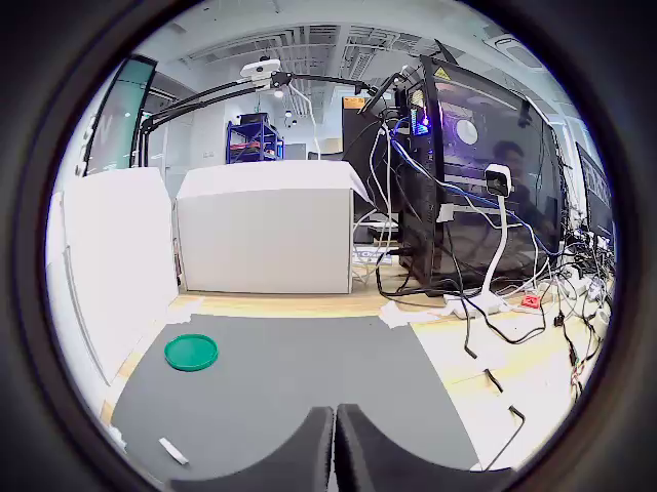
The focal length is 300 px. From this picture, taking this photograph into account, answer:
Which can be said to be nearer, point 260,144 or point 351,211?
point 351,211

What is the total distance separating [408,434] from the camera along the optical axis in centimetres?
20.1

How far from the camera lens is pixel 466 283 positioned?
0.508 metres

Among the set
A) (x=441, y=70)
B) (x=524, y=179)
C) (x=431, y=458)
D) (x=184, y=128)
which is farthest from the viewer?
(x=184, y=128)

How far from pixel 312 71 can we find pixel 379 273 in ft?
17.656

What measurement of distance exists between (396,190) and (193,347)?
50.8 cm

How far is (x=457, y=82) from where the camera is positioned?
37.6cm

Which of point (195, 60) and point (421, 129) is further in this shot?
point (195, 60)

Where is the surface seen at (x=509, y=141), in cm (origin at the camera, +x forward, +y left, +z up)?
(41.4, -36.1, 22.9)

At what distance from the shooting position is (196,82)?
11.106 ft

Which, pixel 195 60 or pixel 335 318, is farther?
pixel 195 60

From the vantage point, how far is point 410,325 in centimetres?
40.8

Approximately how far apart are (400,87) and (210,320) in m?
0.583

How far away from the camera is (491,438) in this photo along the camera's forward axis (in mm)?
154

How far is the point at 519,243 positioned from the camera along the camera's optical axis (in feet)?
1.600

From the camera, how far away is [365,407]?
248mm

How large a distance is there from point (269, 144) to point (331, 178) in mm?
4015

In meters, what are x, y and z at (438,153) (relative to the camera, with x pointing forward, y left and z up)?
(0.428, -0.180, 0.170)

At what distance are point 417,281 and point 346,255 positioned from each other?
0.168 metres

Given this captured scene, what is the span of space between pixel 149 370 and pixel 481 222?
1.992ft

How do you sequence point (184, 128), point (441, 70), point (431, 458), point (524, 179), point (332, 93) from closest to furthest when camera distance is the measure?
point (431, 458), point (441, 70), point (524, 179), point (184, 128), point (332, 93)

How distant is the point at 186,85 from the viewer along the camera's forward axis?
3067 millimetres

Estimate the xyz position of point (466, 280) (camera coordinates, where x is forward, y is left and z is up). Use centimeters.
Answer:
(50.6, -26.1, -5.1)
